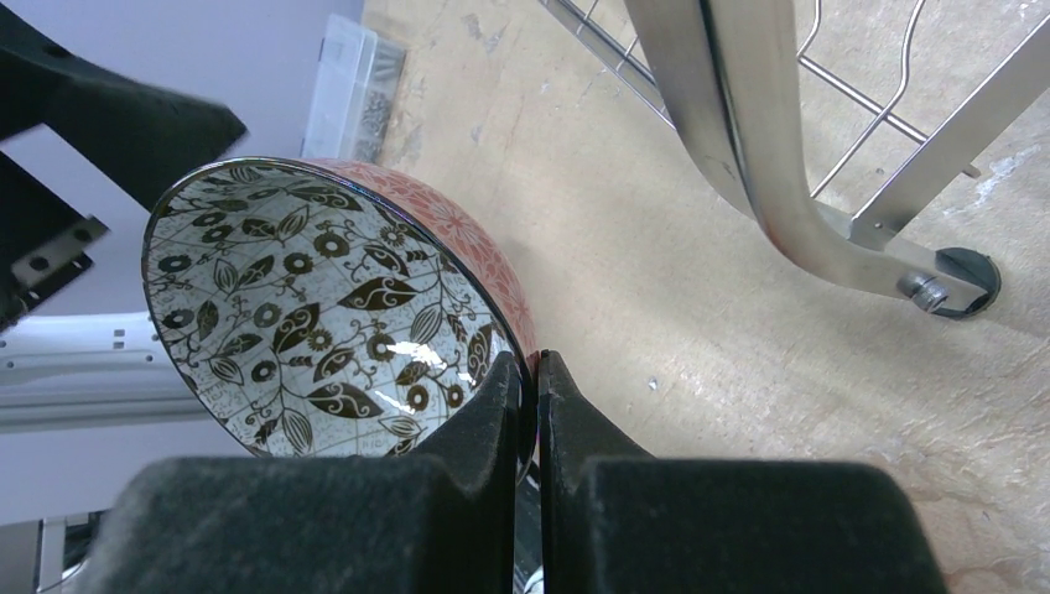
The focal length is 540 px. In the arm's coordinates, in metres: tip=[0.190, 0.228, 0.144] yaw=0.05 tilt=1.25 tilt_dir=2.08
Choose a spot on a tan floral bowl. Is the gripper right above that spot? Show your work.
Tan floral bowl: at (337, 297)
Where the gripper would land: (779, 364)
Offset right in the image ~ -0.067 m
Offset up in the image ~ 0.022 m
Image right, in the arm's axes = (cos(yaw), sin(yaw)) = (cos(0.05), sin(0.05)) = (0.999, 0.050)
Image up, in the arm's axes = (-sin(yaw), cos(yaw)) = (-0.050, 0.999)
Move = offset right * image right + offset up * image up = -0.067 * (0.999, 0.050) + 0.022 * (-0.050, 0.999) = (-0.068, 0.019) m
Target = tip + move = (0.190, 0.228) + (-0.068, 0.019) = (0.122, 0.247) m
Distance to move = sqrt((-0.068)**2 + 0.019**2) = 0.071 m
Lined up (within 0.02 m)? 0.071 >= 0.02, so no
